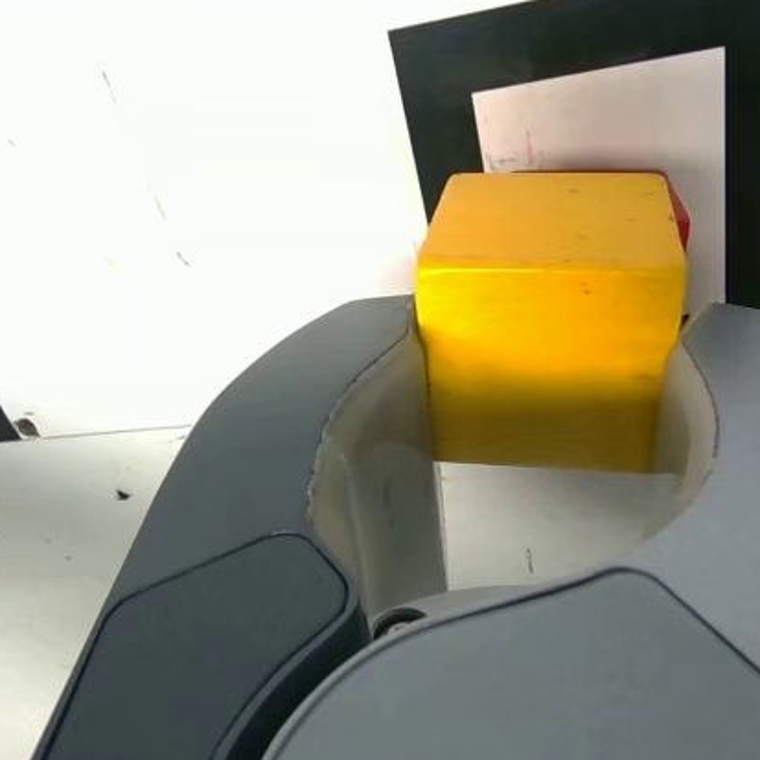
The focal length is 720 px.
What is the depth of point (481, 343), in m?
0.111
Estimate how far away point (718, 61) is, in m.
0.172
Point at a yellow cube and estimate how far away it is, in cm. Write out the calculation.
Location: (554, 317)
Opposite edges: (417, 314), (682, 323)
Size in the image = sqrt((682 - 417)^2 + (323 - 314)^2) = 265 px
True size ≈ 3.9 cm
Distance = focal length * true size / size in the image = 720 * 3.9 / 265 = 10.6 cm
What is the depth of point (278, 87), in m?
0.189
